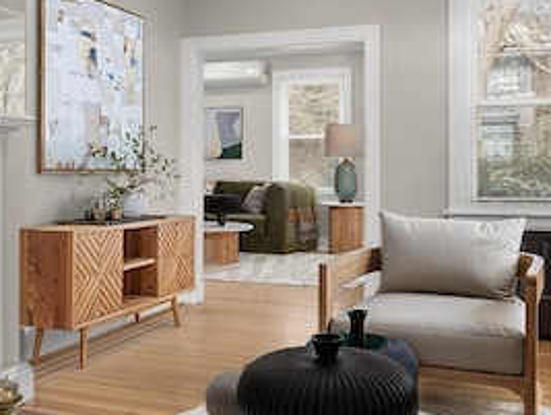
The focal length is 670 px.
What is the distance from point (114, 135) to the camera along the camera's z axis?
426cm

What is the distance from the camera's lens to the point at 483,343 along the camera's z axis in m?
2.68

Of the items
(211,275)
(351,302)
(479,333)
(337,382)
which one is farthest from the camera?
(211,275)

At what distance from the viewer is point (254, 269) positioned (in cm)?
707

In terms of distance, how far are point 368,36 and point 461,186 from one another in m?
1.25

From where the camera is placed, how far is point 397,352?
85.3 inches

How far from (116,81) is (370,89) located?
1780 millimetres

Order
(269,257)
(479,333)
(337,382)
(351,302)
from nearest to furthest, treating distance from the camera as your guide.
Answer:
1. (337,382)
2. (479,333)
3. (351,302)
4. (269,257)

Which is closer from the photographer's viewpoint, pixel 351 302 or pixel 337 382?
pixel 337 382

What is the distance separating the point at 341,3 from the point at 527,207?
193 cm

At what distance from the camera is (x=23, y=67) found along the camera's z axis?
114 inches

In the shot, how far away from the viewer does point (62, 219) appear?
3.87m

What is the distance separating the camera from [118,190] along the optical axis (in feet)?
13.5

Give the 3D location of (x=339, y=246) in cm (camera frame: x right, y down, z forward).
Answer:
(78, 47, 834)

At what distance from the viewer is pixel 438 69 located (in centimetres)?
467

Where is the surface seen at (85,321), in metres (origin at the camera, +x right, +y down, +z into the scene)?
(-0.98, 0.58, 3.47)

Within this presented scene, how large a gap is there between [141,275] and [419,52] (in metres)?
2.44

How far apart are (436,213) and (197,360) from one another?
79.1 inches

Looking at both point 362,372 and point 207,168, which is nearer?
point 362,372

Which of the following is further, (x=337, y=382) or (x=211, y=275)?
(x=211, y=275)

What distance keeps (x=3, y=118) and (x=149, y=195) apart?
217 centimetres

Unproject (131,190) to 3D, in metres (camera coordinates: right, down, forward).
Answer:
(-0.91, -0.11, 4.19)

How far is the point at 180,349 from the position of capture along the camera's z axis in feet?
13.0
